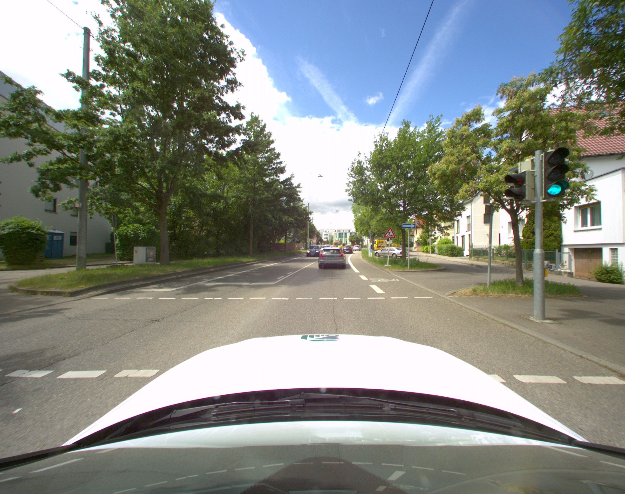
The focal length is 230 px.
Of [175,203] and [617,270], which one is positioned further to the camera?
[175,203]

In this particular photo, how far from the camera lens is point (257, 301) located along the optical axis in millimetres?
6608

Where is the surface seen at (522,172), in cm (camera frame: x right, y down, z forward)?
(419, -147, 476)

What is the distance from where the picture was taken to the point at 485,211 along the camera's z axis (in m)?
7.74

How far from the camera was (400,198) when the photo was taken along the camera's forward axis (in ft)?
48.3

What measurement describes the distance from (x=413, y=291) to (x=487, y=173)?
4.03 m

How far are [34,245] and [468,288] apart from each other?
894 inches

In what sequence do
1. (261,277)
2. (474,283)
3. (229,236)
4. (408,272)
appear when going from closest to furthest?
(474,283) < (261,277) < (408,272) < (229,236)

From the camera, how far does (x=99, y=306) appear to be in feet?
20.6

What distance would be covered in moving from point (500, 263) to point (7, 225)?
1342 inches

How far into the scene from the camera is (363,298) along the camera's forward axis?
22.6 ft

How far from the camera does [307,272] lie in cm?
1347

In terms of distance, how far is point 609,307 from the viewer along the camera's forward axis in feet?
18.2

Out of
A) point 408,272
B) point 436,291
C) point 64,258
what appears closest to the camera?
point 436,291

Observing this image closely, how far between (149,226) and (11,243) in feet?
22.6

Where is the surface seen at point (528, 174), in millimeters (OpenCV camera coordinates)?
(4490, -1485, 4968)

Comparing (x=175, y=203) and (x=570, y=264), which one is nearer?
(x=570, y=264)

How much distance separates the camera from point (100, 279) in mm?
8698

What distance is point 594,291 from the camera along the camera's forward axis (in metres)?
7.49

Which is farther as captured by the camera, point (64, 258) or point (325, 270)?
point (64, 258)

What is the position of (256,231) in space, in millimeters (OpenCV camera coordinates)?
(-7716, -1775, 29899)

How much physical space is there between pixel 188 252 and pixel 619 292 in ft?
85.4

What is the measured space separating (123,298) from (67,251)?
21.6 meters
